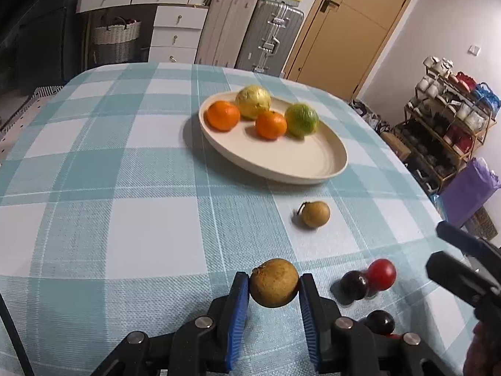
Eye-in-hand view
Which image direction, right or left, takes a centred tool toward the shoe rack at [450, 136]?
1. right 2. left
1
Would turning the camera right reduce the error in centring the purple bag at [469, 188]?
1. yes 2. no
1
